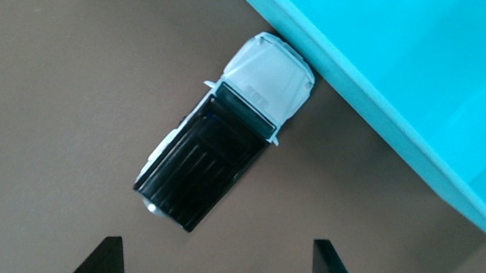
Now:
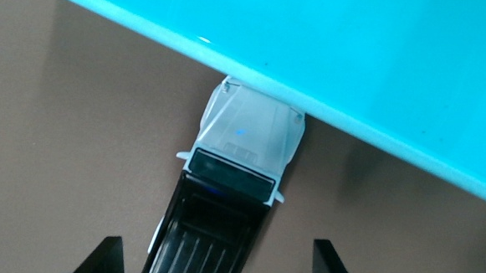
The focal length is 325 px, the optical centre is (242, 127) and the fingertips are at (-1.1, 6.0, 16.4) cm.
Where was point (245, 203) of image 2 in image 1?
[251, 135]
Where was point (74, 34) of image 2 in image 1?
out of view
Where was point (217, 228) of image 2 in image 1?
[224, 147]
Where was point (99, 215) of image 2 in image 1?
[108, 117]
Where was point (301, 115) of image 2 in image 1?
[311, 83]
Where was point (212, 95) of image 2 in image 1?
[245, 44]
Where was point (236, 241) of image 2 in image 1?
[235, 162]
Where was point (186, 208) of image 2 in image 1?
[204, 124]
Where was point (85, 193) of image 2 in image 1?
[101, 95]
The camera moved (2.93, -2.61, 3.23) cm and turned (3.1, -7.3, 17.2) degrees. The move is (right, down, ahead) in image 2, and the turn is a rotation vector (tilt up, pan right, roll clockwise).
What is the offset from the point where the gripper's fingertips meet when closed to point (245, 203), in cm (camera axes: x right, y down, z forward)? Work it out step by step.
Match in image 1: (251, 135)
Lens distortion: small
With the camera's turn undone = (251, 135) rotated by (-3.1, 7.3, -17.2) degrees = (297, 143)
Shift in y = 143 − 203 = -60 px
Pixels from centre = 143 − 127 = 16 px
Depth = (focal length × move down − pixels from centre × move ahead) / shift = (325 × (-2.61) − 16 × 3.23) / (-60) = (-848.25 − 51.68) / (-60) = -899.93 / (-60) = 15.0 cm
Right of the camera = (x − centre x) × depth / focal length = (245 − 242) × 15.0 / 325 = 0.1 cm
Down from the camera = (y − centre y) × depth / focal length = (203 − 127) × 15.0 / 325 = 3.5 cm
From the fingertips = (right, down, depth) − fingertips = (0.1, 3.5, 15.0) − (-1.1, 6.0, 16.4) = (1.2, -2.5, -1.4) cm
Is that point where the fingertips would close? no
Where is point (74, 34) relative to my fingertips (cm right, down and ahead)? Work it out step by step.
Match in image 1: out of view, so can't triangulate
Depth by eye ≈ 18.9 cm
Right of the camera = (x − centre x) × depth / focal length = (74 − 242) × 18.9 / 325 = -9.8 cm
Down from the camera = (y − centre y) × depth / focal length = (34 − 127) × 18.9 / 325 = -5.4 cm
From the fingertips = (right, down, depth) − fingertips = (-9.8, -5.4, 18.9) − (-1.1, 6.0, 16.4) = (-8.7, -11.4, 2.5) cm
Is that point where the fingertips would close? no
